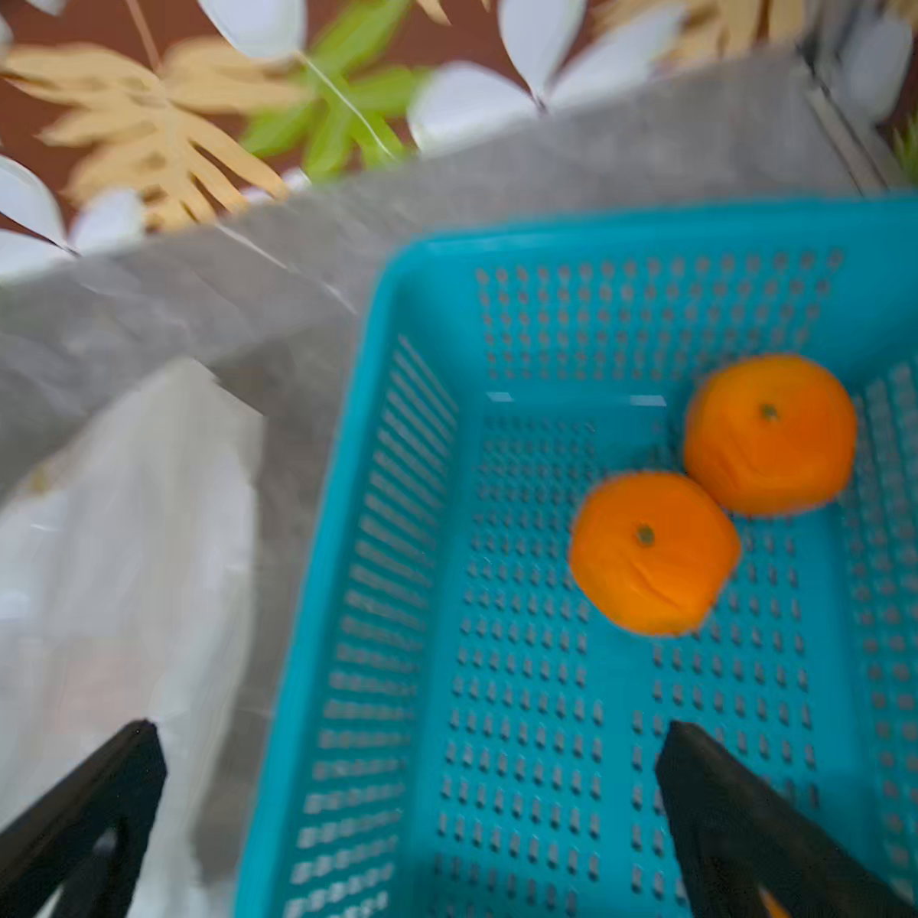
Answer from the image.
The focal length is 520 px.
Once the photo is flipped left to right, which side of the frame holds the orange at (657,543), left or right?
A: right
B: left
B
With the camera turning rightward, would whatever is at the centre of the current view leave the shot earlier or later than the orange at (657,543)?
A: later
B: earlier
B
Because of the teal lattice basket at (912,671), which side of the frame is the risky lane, right or left?
A: left
B: right
B
